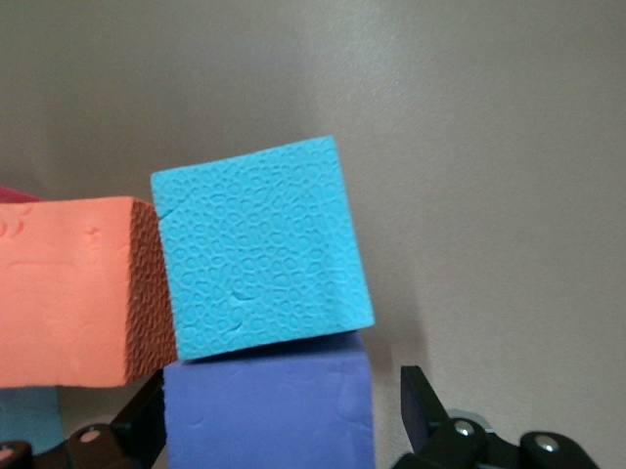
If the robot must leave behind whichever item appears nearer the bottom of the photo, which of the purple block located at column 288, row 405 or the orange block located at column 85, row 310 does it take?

The orange block

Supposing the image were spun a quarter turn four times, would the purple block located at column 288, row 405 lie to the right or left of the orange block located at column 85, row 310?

Right

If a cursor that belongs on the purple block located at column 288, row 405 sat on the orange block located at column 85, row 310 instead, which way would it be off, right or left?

Left

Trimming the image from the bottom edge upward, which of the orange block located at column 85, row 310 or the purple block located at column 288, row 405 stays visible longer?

The orange block

